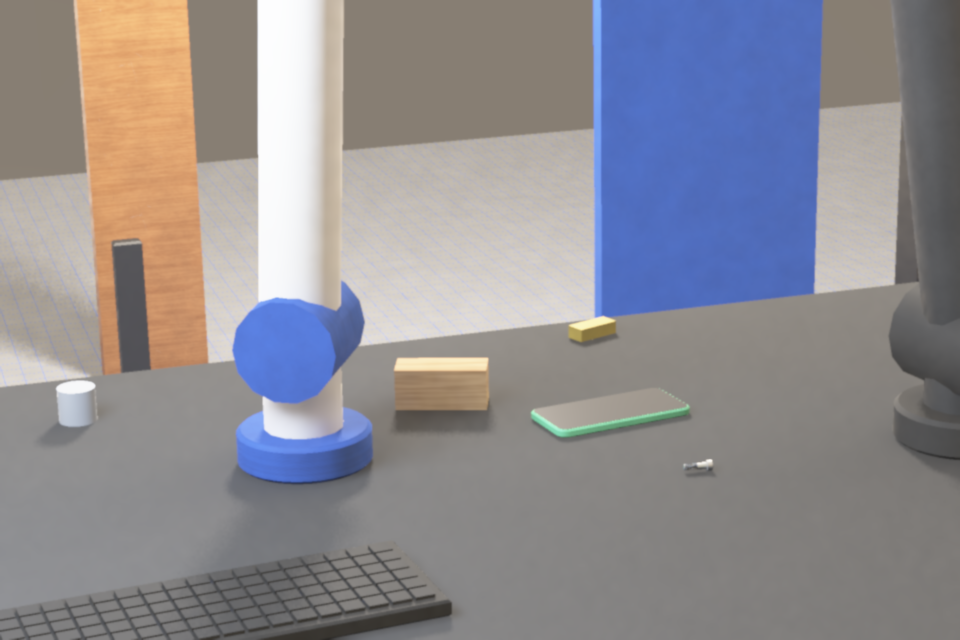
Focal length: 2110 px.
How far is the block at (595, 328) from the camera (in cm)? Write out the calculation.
Actual span ≈ 5.4 cm
Edges: (569, 335), (615, 323)
Apparent span = √((615 - 569)² + (335 - 323)²) = 48 px
Distance = focal length × actual span / apparent span = 2110 × 5.4 / 48 = 237.4 cm
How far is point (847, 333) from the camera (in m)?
2.28
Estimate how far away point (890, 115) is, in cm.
699.1
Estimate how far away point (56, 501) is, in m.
1.86
